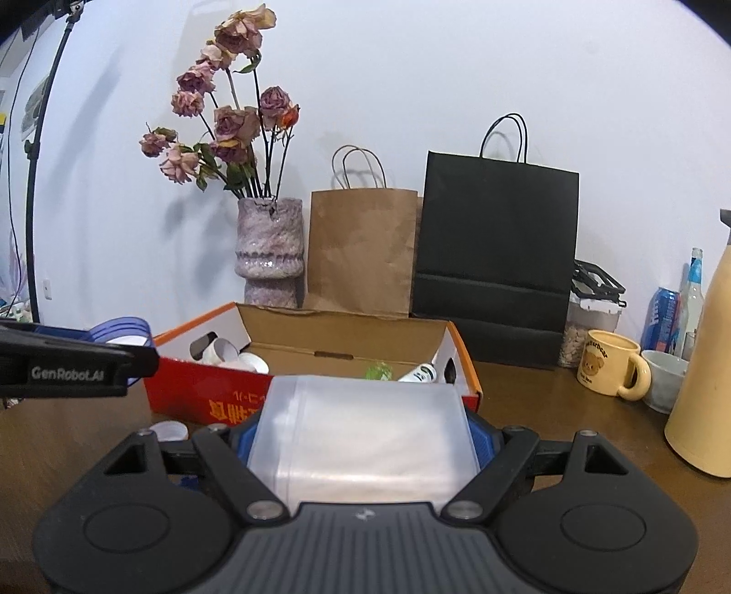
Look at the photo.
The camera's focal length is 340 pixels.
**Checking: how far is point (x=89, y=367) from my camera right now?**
Around 0.106 meters.

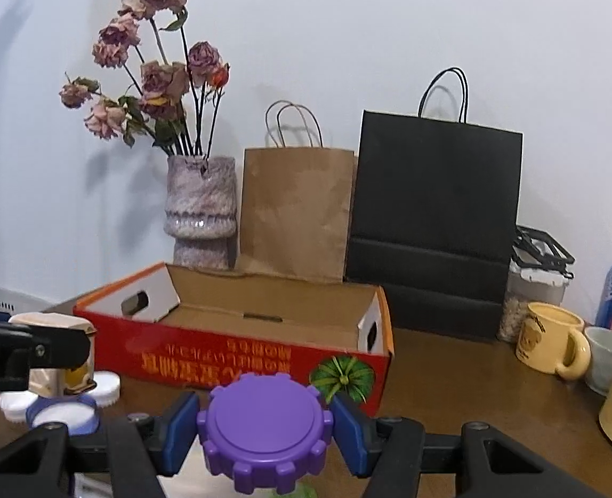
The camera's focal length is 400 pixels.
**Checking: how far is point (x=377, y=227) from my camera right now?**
Around 0.602 meters.

